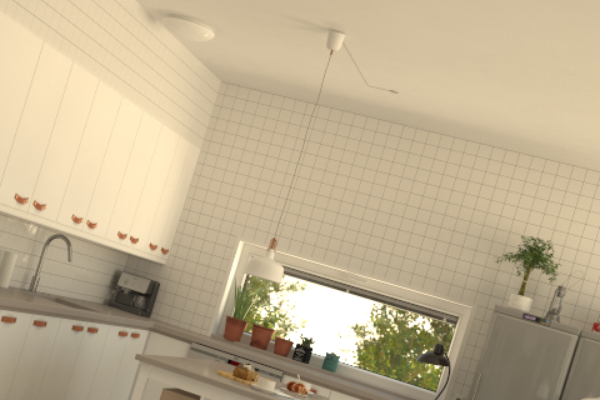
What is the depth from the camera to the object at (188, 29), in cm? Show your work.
Opposite edges: (161, 21), (214, 37)
Real size across the line of sight ≈ 35.8 cm
Size in pixels = √((214 − 161)² + (37 − 21)²) = 55 px
Focal length ≈ 1110 px
Distance = focal length × real size ÷ size in pixels = 1110 × 35.8 ÷ 55 = 722.5 cm
